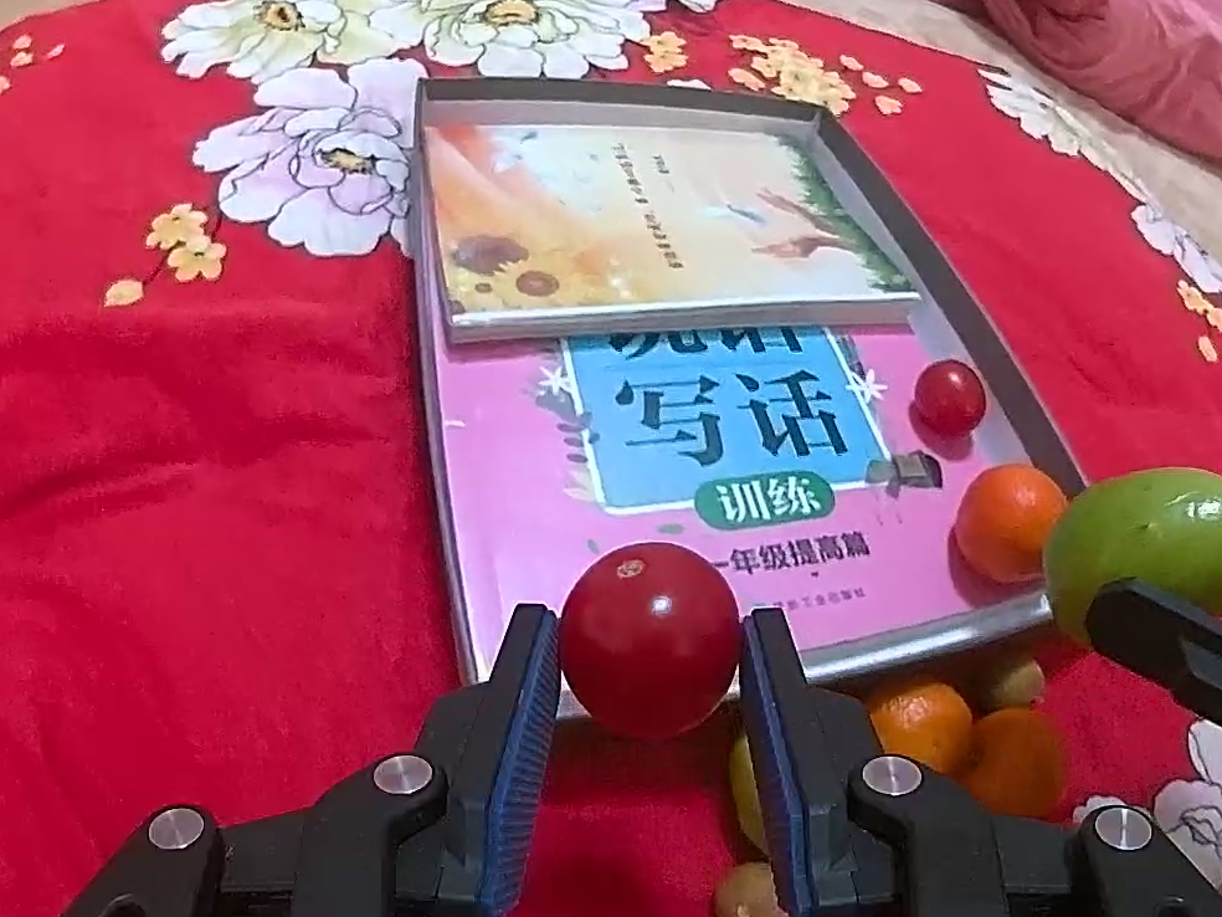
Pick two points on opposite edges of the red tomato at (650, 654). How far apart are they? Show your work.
Real size: about 3.2 cm
Edge pixels: (650, 542), (650, 739)
Size in the image = 739 - 542 = 197 px
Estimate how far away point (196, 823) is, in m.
0.064
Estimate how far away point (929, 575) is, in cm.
25.1
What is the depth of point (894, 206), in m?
0.353
